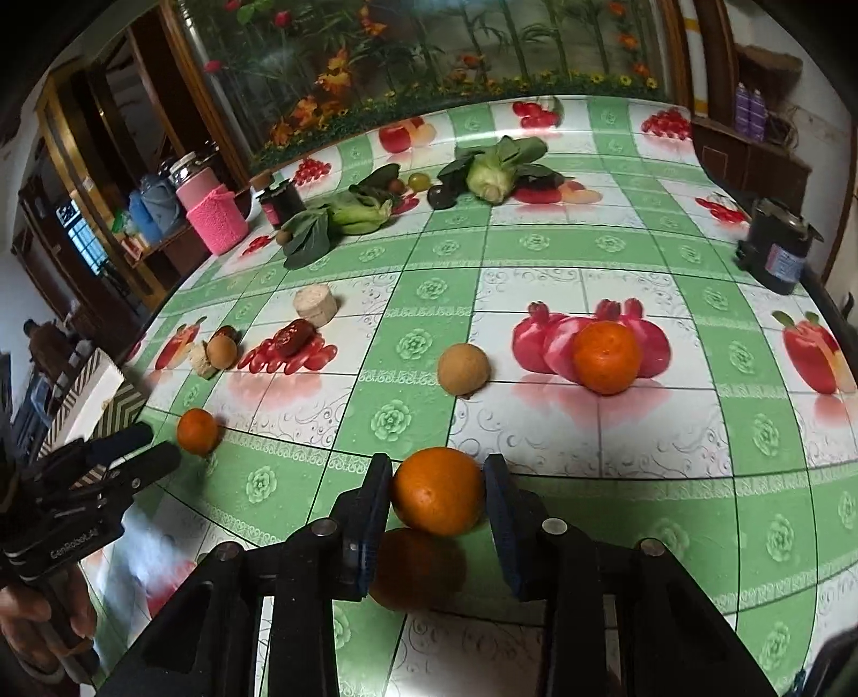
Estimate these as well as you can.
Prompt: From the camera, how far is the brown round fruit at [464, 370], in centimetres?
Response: 14.7 centimetres

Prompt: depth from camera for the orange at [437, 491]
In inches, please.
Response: 4.1 inches

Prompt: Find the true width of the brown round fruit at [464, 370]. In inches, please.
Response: 1.0 inches

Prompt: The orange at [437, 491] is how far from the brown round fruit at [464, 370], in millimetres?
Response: 61 millimetres

